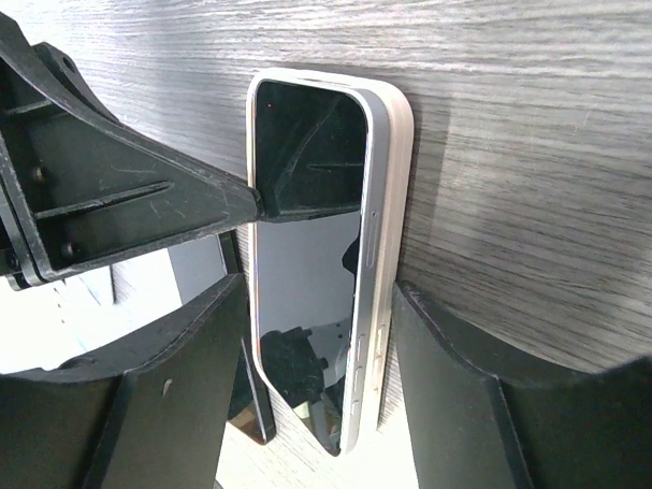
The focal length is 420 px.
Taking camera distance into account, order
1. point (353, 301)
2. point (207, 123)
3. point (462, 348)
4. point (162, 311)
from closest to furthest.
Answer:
point (462, 348) < point (353, 301) < point (207, 123) < point (162, 311)

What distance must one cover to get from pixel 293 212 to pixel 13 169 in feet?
0.324

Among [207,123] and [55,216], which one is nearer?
[55,216]

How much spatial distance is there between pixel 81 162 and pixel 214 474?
0.399 feet

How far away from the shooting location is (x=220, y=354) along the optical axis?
113 mm

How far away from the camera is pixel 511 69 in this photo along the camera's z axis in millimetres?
104

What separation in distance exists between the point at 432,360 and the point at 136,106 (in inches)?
9.77

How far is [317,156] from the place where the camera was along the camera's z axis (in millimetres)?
144

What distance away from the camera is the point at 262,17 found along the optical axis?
0.162 metres

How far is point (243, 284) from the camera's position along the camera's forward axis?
5.53 inches

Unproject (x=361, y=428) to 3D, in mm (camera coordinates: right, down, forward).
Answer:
(14, 73, 168)

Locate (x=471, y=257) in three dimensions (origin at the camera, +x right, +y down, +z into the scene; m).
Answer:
(0.044, 0.004, 0.127)

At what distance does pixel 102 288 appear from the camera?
0.432 m

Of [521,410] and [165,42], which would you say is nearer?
[521,410]

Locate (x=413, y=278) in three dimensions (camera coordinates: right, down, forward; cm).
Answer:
(3.0, 1.2, 14.5)

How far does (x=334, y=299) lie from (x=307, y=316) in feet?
0.068

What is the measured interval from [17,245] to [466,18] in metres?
0.162

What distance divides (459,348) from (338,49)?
0.105 m

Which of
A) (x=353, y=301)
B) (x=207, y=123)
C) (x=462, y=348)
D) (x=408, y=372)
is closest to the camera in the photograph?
(x=462, y=348)

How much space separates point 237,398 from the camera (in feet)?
0.841

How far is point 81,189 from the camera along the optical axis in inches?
6.28

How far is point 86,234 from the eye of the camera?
0.163 meters

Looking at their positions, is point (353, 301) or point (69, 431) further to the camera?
point (353, 301)
